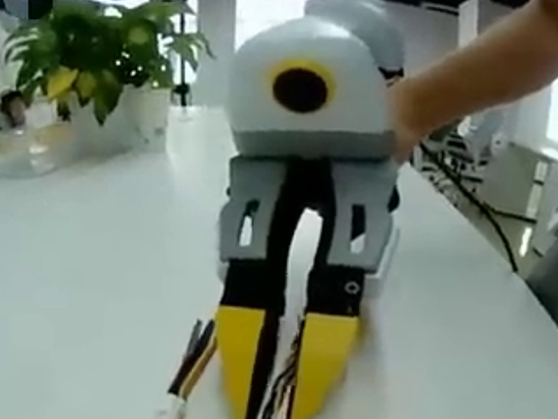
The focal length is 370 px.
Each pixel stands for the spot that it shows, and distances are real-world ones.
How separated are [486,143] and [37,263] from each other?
3.95 meters

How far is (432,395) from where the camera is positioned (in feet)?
0.48

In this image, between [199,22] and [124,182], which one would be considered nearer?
[124,182]

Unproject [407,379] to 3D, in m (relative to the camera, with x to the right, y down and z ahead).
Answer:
(0.063, 0.079, 0.156)

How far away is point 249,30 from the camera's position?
483.9 cm

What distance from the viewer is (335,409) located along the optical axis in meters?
0.14

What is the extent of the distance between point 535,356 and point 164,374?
8.37 inches

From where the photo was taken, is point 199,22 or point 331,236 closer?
point 331,236

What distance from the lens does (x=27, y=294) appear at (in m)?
0.20

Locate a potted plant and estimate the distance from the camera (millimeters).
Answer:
[97,44], 522 millimeters

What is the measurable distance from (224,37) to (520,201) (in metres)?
4.29

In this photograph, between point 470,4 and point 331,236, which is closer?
point 331,236

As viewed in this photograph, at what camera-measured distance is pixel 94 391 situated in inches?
5.32

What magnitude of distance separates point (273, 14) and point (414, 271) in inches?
207.71

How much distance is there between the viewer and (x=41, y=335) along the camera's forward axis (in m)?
0.17

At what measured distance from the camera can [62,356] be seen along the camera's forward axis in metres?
0.15

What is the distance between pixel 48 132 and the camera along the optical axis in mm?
538

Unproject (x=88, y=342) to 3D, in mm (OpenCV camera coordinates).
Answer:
(-100, 66, 167)
